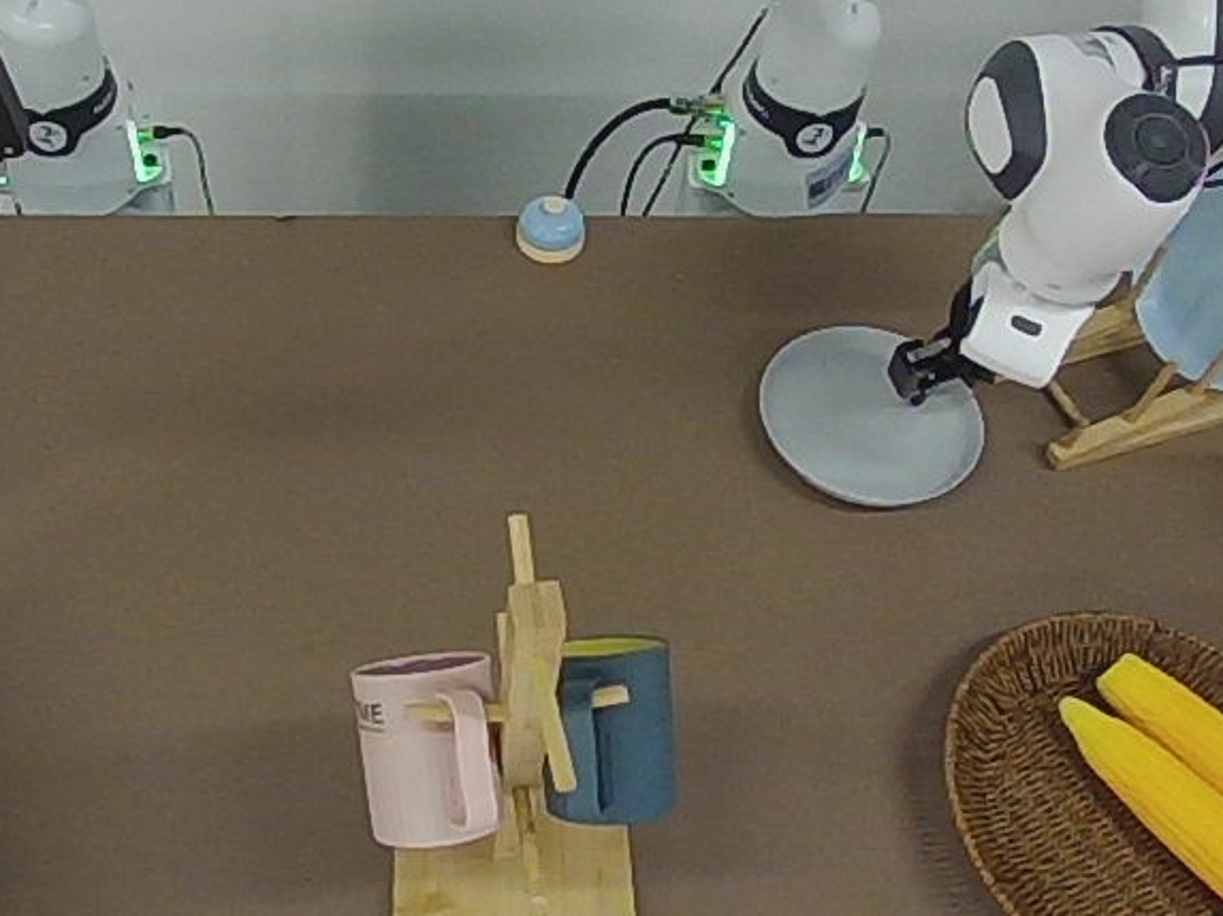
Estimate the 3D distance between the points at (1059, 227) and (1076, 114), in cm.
7.2
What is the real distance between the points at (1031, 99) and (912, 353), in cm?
23.0
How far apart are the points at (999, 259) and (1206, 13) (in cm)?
20.5
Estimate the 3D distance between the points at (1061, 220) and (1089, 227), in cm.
2.0
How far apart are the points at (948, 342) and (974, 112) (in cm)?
18.9
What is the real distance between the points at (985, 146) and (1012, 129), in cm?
3.4
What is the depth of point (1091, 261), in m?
0.866
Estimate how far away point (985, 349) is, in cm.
93.0
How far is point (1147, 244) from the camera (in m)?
0.850
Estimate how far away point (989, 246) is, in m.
0.948
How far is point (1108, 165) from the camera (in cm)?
81.5
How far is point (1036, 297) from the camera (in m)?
0.922
